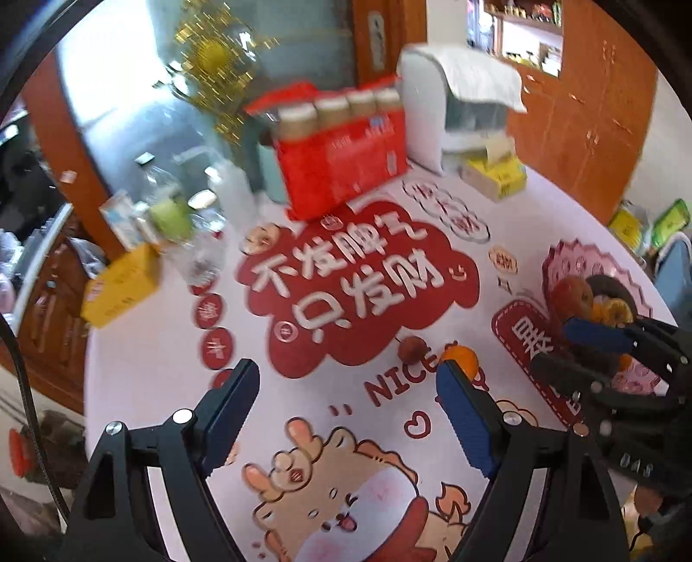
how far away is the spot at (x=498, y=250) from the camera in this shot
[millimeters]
380 millimeters

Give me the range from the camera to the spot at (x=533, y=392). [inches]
9.6 inches

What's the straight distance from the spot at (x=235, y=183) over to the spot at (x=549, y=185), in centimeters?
74.8 centimeters

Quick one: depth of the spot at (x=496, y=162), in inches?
17.3 inches

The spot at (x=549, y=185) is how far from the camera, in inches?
19.9 inches

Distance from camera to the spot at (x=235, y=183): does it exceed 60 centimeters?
no

